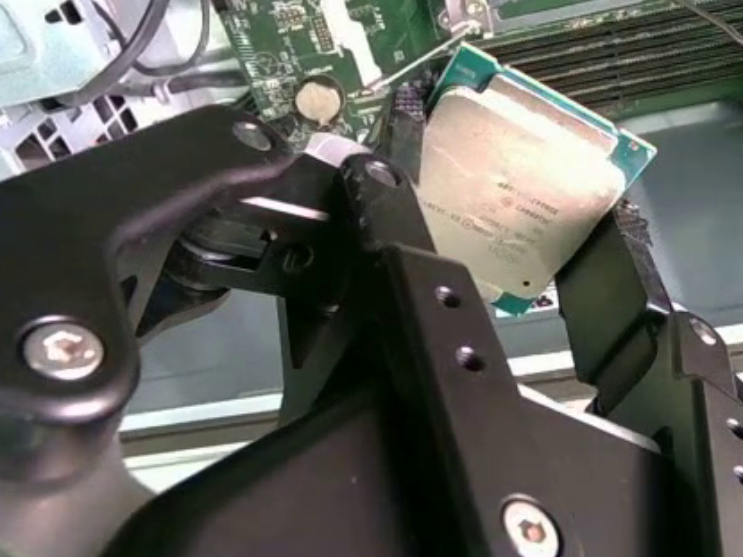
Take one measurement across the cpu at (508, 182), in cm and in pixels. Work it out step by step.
Physical size: about 4.2 cm
Edges: (422, 125), (588, 235)
Size in pixels = sqrt((588 - 422)^2 + (235 - 125)^2) = 199 px
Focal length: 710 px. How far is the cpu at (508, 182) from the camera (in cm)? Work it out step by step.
Distance = focal length * physical size / size in pixels = 710 * 4.2 / 199 = 15.0 cm
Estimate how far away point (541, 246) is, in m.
0.15
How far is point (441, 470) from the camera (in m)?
0.07
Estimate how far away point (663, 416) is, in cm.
10.2
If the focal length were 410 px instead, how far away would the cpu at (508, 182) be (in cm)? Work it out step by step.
Distance = focal length * physical size / size in pixels = 410 * 4.2 / 199 = 8.7 cm
